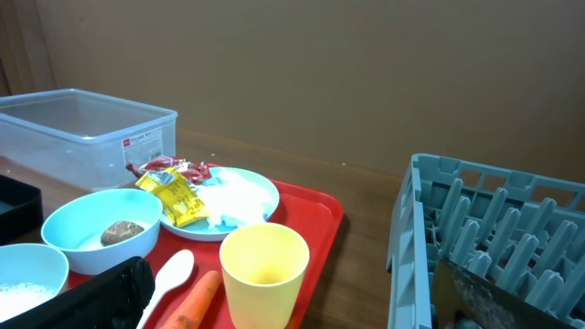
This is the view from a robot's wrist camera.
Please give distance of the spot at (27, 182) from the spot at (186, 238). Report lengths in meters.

About 0.318 meters.

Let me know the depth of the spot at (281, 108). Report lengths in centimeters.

About 64.9 centimeters.

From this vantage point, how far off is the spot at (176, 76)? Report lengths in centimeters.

About 71.9 centimeters.

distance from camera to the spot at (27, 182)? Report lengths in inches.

About 18.8 inches.

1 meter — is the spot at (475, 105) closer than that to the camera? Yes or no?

Yes.

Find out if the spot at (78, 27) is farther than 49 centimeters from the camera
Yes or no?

Yes.

